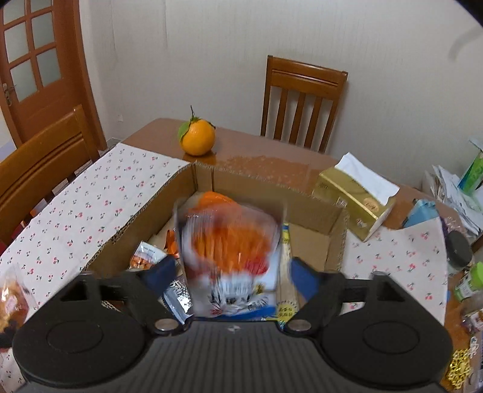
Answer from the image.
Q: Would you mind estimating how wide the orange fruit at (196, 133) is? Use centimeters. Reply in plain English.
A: The orange fruit at (196, 133) is approximately 8.3 centimeters in width.
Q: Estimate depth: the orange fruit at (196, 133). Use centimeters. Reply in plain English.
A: From the viewpoint of this photo, the orange fruit at (196, 133) is 45.1 centimeters away.
